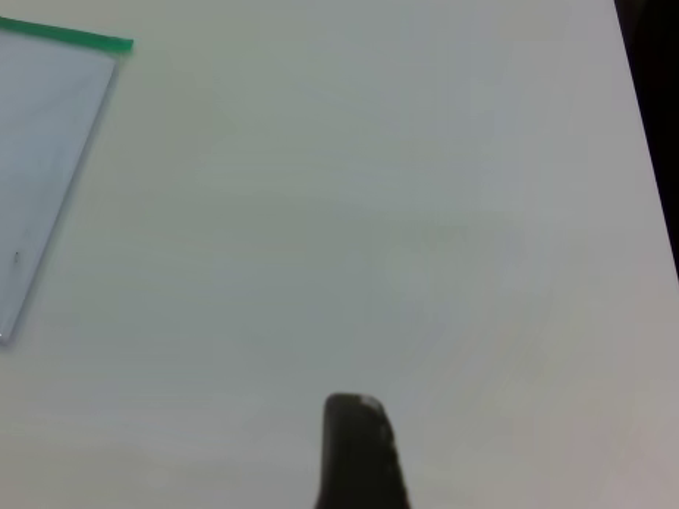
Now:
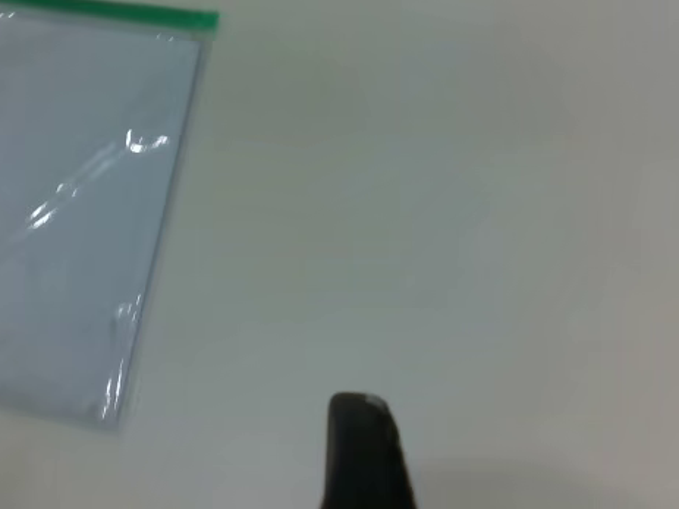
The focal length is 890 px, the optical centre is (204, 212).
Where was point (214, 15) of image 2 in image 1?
[130, 41]
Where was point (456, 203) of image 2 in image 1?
[315, 191]
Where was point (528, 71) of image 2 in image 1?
[374, 104]
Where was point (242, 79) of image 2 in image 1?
[147, 88]
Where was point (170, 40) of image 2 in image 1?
[89, 54]
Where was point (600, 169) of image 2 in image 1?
[428, 176]
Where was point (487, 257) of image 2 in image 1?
[338, 231]
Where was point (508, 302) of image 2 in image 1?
[353, 266]
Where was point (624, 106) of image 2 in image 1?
[446, 134]
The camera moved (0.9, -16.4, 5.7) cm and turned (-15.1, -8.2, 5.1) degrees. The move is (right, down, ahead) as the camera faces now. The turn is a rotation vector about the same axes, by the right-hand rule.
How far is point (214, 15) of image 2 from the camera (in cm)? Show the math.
Match in image 1: (130, 41)
Lens distortion: small
With the camera's turn undone = (130, 41) rotated by (15.1, 8.2, -5.1) degrees = (230, -218)
Shift in y = -218 - 15 = -233 px
Pixels from centre = -218 - 212 = -430 px
Depth = (focal length * move down - pixels from centre * move ahead) / shift = (890 * (-16.4) - (-430) * 5.7) / (-233) = (-14596 - (-2451)) / (-233) = -12145 / (-233) = 52.1 cm
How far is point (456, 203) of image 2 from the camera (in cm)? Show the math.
Match in image 1: (315, 191)
Lens distortion: small
With the camera's turn undone = (315, 191) rotated by (15.1, 8.2, -5.1) degrees = (443, -72)
Shift in y = -72 - 203 = -275 px
Pixels from centre = -72 - 212 = -284 px
Depth = (focal length * move down - pixels from centre * move ahead) / shift = (890 * (-16.4) - (-284) * 5.7) / (-275) = (-14596 - (-1618.8)) / (-275) = -12977.2 / (-275) = 47.2 cm
